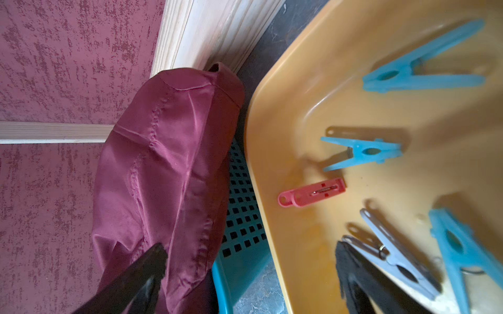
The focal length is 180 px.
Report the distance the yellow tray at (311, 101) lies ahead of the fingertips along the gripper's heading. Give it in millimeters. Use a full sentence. The approach depth from the fingertips to the yellow tray at (311, 101) is about 104 millimeters.
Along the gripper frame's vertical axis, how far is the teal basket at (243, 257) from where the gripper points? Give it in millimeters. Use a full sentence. In gripper coordinates, the vertical correction needed to align with the teal basket at (243, 257) is 62 millimeters down.
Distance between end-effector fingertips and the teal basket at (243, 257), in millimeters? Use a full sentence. The straight-line distance between the gripper tips and the teal basket at (243, 257) is 75 millimeters.
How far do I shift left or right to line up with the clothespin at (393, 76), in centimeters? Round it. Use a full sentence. Compared with the fingertips, the clothespin at (393, 76) sits off to the side by 10 centimeters to the right.
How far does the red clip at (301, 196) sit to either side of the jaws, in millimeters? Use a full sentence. With respect to the gripper tips, the lateral displacement of the red clip at (301, 196) is 38 millimeters to the right.
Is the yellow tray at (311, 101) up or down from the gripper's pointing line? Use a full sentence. In the tool frame, the vertical direction toward the yellow tray at (311, 101) is up.
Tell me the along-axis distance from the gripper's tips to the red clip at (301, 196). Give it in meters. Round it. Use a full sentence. Along the gripper's pointing direction, the red clip at (301, 196) lies ahead of the fingertips by 0.04 meters.
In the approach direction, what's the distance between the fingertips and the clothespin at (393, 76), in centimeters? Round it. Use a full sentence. The forward offset of the clothespin at (393, 76) from the gripper's fingertips along the gripper's axis is 7 centimeters.
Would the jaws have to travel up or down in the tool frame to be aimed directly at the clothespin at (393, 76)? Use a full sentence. For pointing at the clothespin at (393, 76), the required vertical shift in the tool frame is up.
